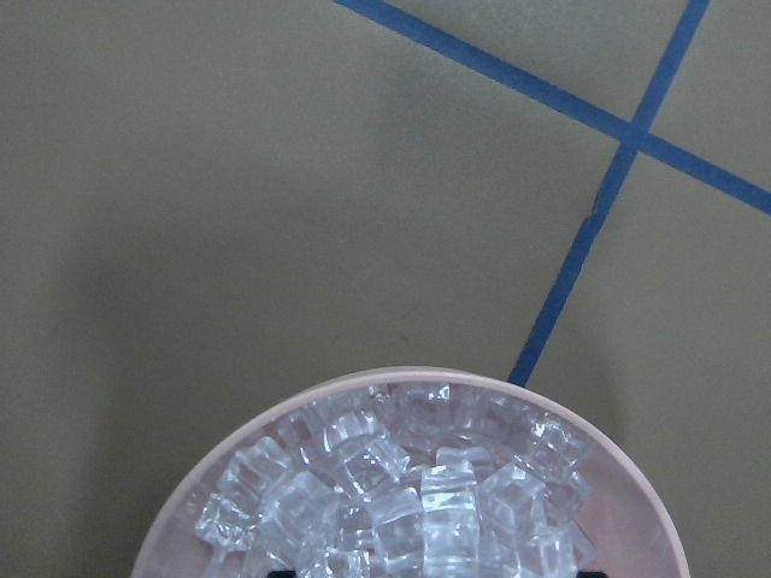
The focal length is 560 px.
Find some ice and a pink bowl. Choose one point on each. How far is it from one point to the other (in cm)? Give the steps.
Ice: at (394, 512), depth ≈ 22.6 cm
Pink bowl: at (628, 523), depth ≈ 22.1 cm
Offset in the image plane ≈ 9.3 cm
Depth offset = 22.6 - 22.1 = 0.5 cm
Straight-line distance = sqrt(offset in the image plane^2 + depth offset^2) = sqrt(9.3^2 + 0.5^2) = 9.3 cm
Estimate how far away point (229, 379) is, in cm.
27.9
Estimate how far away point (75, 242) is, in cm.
26.7
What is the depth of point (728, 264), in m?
0.287
